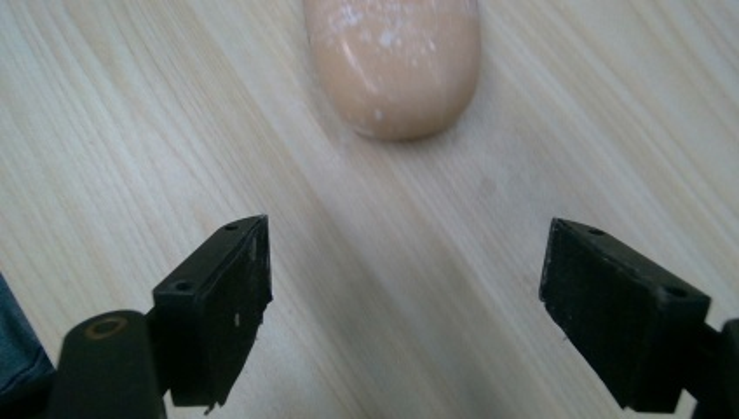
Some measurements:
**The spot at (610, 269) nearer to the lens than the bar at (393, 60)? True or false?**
True

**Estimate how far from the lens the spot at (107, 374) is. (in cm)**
Approx. 5 cm

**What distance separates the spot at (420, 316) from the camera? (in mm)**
Approx. 135 mm

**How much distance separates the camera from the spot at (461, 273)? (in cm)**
Approx. 14 cm

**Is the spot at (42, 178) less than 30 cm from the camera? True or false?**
True

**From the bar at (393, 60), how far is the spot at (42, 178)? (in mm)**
Approx. 133 mm

